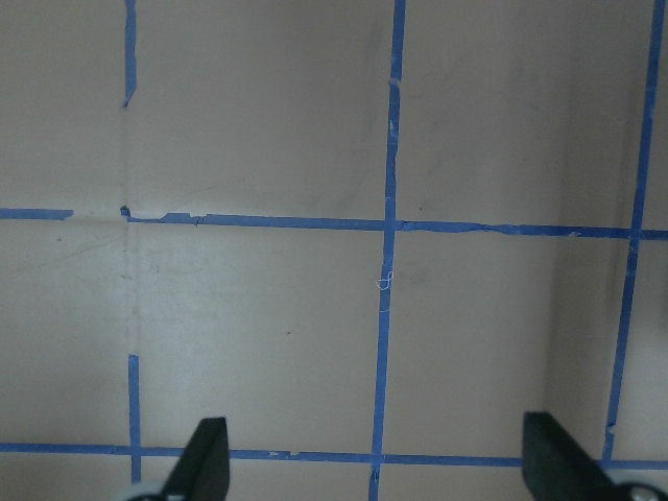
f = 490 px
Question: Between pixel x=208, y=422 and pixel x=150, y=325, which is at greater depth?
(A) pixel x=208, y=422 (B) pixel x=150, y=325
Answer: B

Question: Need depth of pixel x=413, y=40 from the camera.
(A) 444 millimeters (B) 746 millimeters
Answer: A

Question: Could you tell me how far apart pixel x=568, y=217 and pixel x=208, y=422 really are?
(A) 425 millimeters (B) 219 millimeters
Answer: A

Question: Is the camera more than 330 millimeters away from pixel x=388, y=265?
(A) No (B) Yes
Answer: B

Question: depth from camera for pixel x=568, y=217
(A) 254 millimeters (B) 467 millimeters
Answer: B

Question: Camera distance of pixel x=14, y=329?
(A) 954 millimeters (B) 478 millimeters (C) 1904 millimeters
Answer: B

